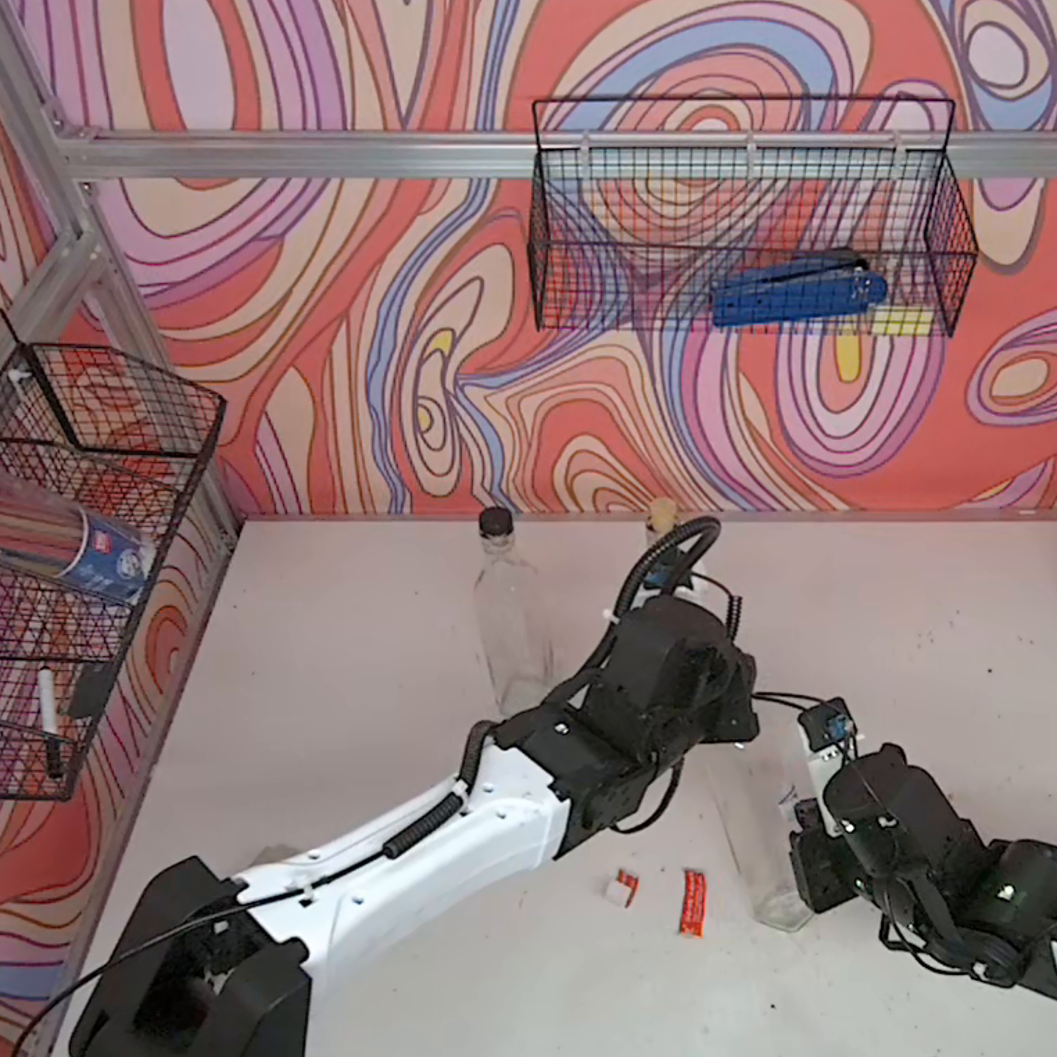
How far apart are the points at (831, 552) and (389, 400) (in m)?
0.55
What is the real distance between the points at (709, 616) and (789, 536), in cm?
61.5
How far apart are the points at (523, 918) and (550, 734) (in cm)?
37.4
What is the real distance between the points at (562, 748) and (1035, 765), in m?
0.60
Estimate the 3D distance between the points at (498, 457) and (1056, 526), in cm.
69.0
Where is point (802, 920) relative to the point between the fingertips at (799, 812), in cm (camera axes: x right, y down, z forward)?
0.8, 10.3, 4.5
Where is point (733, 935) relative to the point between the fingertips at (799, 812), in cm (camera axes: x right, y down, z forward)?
-5.1, 12.2, 6.6
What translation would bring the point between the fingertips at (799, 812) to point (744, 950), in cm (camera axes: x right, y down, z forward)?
-4.1, 13.4, 6.1
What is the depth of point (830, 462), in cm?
121.9
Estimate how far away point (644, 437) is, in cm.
118.8
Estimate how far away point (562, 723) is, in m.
0.62
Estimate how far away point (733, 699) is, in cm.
74.1
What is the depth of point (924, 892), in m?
0.62
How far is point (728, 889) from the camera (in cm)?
92.9
